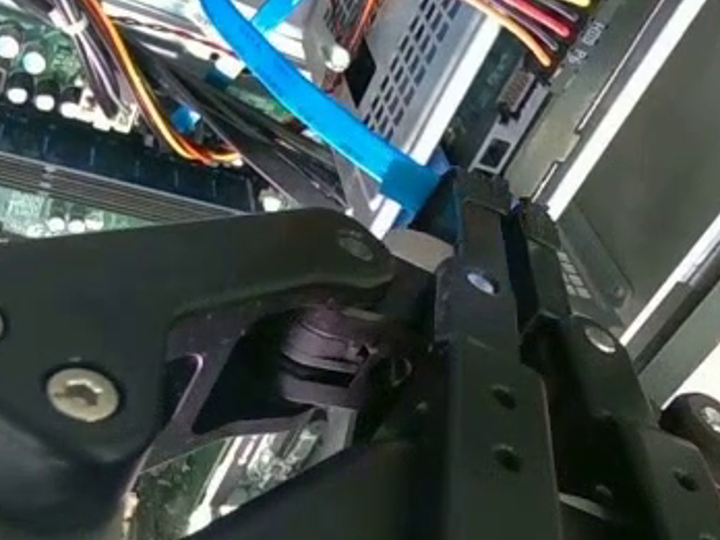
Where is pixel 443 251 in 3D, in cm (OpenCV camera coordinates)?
(1.3, -0.3, 13.0)

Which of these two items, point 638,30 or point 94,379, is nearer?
point 94,379

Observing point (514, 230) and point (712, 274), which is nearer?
point (514, 230)

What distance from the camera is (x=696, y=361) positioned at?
23.3cm

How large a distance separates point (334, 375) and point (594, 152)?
11.8 centimetres

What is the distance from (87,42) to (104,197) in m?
0.102

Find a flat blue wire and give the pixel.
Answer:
(282,77)

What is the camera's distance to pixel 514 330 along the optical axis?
4.26 inches

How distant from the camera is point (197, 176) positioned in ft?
1.080

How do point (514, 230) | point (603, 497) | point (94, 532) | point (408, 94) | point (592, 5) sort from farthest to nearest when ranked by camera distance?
point (408, 94), point (592, 5), point (514, 230), point (603, 497), point (94, 532)

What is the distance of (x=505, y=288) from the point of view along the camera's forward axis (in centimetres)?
12.0

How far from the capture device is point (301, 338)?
11.1 cm

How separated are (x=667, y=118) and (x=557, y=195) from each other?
75 mm

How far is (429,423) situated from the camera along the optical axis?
0.087 m

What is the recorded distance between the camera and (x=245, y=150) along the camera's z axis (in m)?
0.275

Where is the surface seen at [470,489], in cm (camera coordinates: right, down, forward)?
(1.0, 2.0, 7.4)

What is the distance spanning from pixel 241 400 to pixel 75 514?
0.038 metres

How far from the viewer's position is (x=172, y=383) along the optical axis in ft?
0.314
